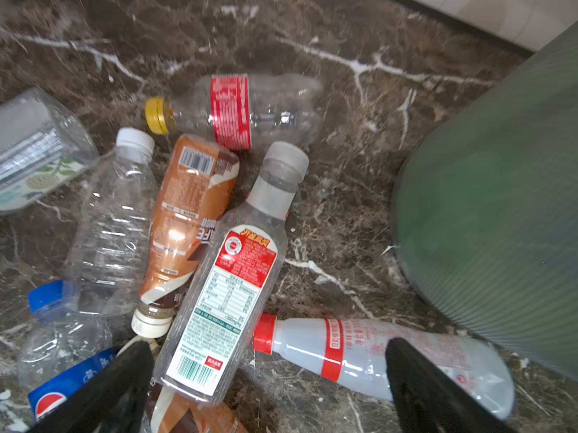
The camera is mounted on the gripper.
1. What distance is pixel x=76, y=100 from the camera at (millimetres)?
239 mm.
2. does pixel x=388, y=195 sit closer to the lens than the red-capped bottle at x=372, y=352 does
No.
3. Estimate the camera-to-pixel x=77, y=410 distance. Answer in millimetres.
60 mm.
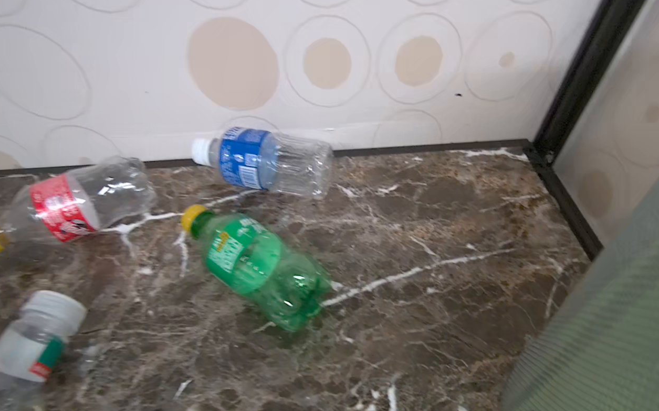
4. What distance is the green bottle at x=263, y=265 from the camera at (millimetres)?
296 mm.
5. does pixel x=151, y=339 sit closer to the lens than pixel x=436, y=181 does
Yes.
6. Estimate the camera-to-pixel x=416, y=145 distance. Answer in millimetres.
517 mm.
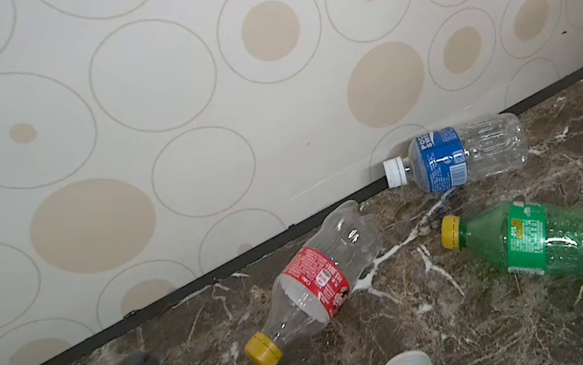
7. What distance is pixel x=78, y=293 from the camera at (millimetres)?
532 mm.
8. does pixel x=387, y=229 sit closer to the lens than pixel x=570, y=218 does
No.
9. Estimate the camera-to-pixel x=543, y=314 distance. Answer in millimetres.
372 mm.
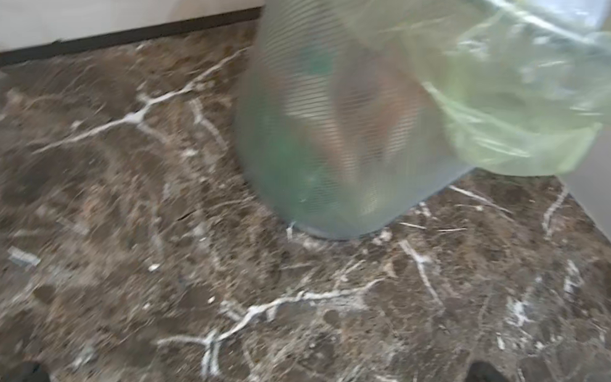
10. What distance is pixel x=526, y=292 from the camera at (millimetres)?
504 mm.
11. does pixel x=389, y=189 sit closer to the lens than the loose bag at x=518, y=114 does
No.
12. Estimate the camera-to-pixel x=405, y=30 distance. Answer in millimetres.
210 mm.
